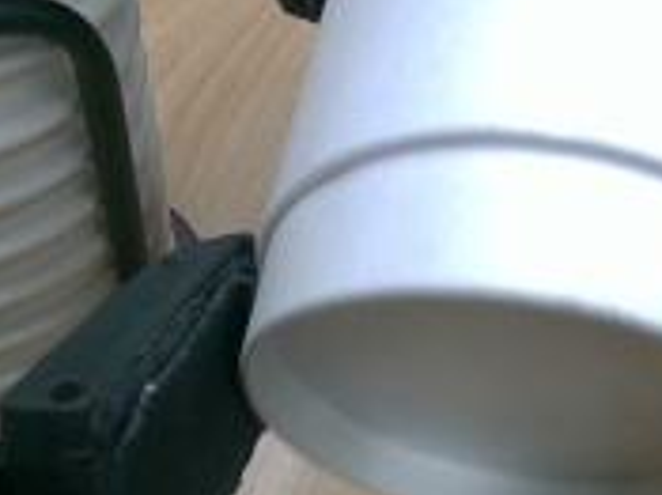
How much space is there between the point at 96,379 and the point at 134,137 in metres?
0.101

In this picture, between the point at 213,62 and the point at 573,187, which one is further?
the point at 213,62

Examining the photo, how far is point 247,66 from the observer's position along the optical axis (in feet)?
1.057

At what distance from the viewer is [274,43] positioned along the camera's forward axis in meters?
0.333

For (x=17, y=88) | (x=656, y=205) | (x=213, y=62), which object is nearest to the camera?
(x=656, y=205)

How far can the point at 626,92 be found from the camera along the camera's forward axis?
59mm

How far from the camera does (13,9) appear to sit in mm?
125

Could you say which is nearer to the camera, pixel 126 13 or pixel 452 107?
pixel 452 107

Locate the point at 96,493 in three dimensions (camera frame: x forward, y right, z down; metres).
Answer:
(0.069, -0.018, 0.019)

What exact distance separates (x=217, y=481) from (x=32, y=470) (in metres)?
0.020

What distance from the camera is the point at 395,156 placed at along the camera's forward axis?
0.064m

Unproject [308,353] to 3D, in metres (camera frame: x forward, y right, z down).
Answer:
(0.073, -0.002, 0.009)

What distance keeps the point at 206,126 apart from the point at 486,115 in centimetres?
24.6

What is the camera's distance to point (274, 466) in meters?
0.216

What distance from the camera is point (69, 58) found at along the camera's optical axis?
143 mm

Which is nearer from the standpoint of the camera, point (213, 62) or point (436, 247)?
point (436, 247)

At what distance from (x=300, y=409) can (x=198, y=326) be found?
13 mm

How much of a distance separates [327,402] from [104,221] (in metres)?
0.103

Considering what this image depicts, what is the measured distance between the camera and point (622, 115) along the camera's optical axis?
0.058 meters

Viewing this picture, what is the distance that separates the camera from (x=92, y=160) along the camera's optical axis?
15.9 cm

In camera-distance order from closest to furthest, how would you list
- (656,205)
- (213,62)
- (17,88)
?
1. (656,205)
2. (17,88)
3. (213,62)

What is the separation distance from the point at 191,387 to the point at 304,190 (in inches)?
0.90

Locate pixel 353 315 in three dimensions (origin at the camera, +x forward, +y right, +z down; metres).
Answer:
(0.064, 0.002, 0.005)
